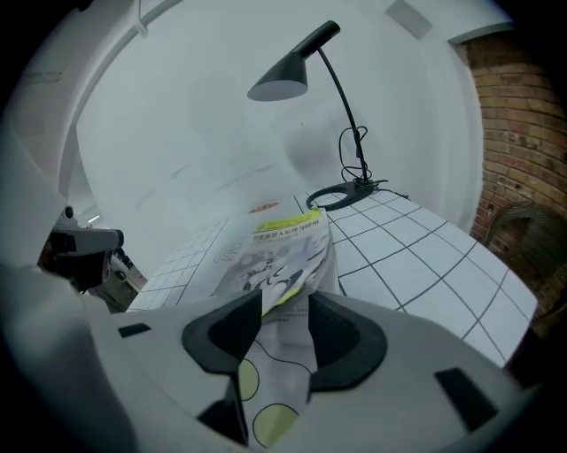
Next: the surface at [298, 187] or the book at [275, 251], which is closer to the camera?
The book at [275, 251]
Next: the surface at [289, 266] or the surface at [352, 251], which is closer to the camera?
The surface at [289, 266]
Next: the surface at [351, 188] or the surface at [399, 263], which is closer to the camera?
The surface at [399, 263]
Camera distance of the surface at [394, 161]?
475 mm
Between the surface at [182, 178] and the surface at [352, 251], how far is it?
700 mm
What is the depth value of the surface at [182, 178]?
504 mm
